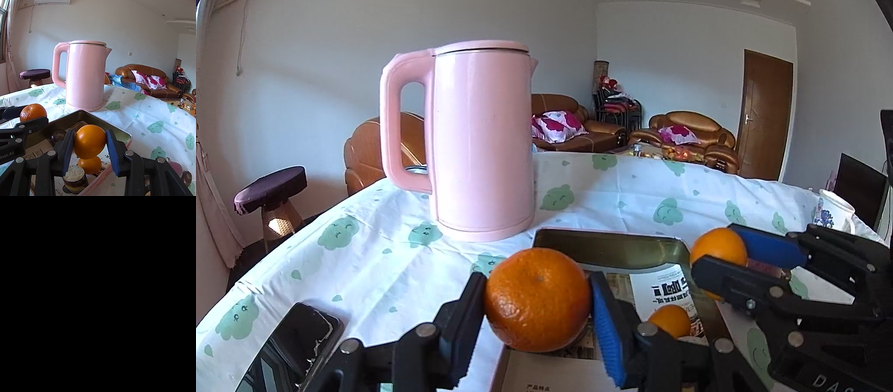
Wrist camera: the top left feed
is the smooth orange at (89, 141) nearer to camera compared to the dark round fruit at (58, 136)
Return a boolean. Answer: True
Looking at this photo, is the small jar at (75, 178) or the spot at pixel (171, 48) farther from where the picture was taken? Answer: spot at pixel (171, 48)
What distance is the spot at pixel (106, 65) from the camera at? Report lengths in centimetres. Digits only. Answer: 261.9
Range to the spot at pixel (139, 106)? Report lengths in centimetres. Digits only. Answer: 37.3
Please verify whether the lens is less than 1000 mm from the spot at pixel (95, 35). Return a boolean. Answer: False
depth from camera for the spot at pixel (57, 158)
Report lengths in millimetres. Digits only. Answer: 68
